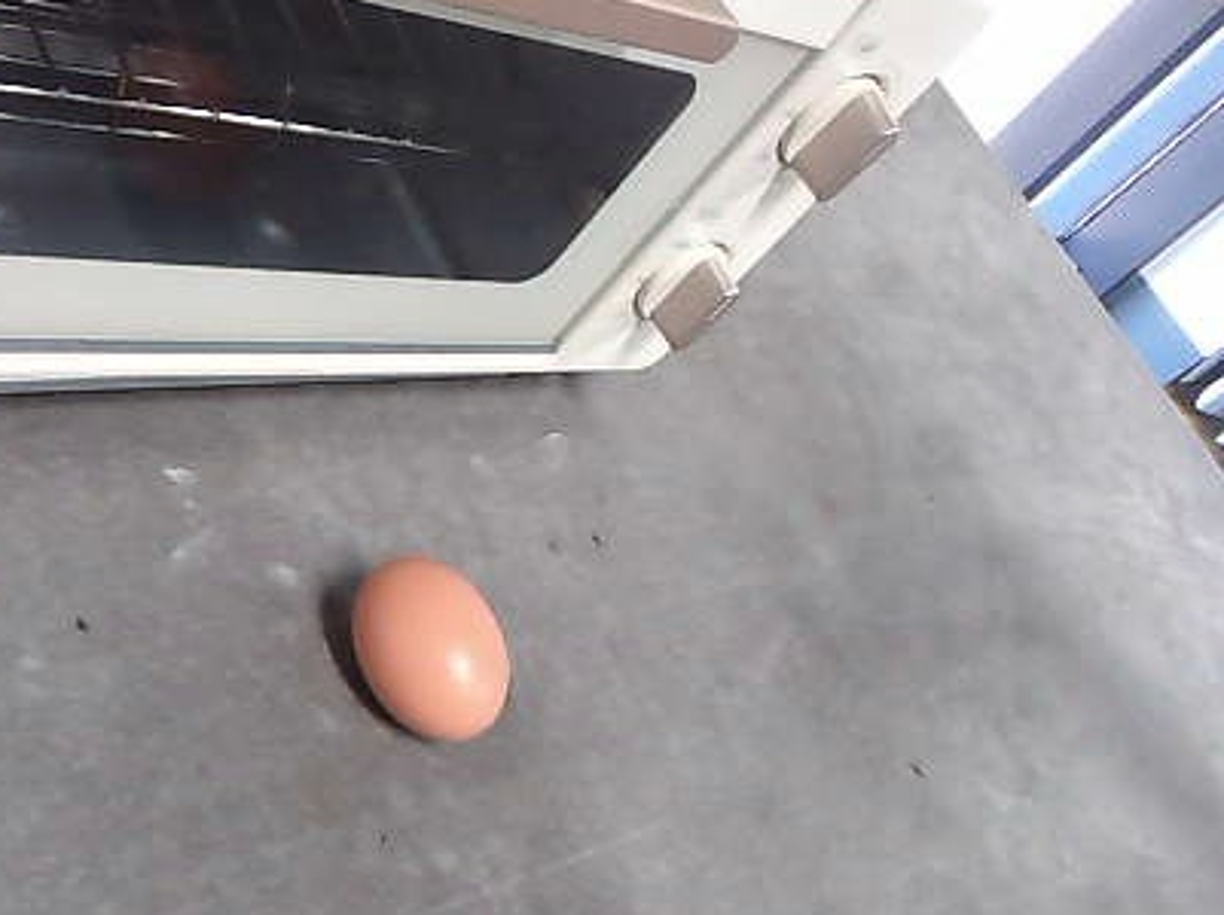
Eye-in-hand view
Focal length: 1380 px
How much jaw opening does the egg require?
Roughly 44 millimetres

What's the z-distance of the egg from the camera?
Roughly 404 millimetres

